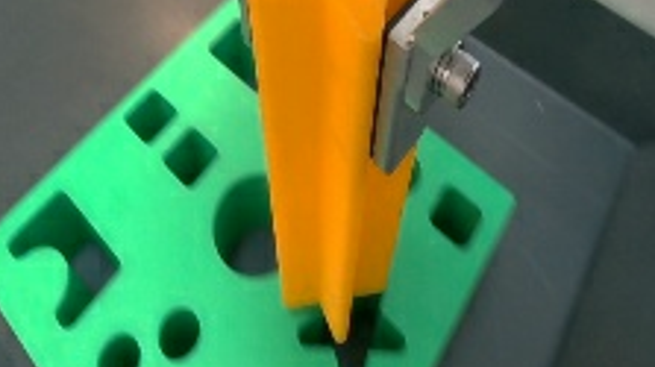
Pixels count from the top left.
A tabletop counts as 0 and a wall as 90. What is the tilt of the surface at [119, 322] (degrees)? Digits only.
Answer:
1
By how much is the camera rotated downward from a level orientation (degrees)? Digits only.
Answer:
57
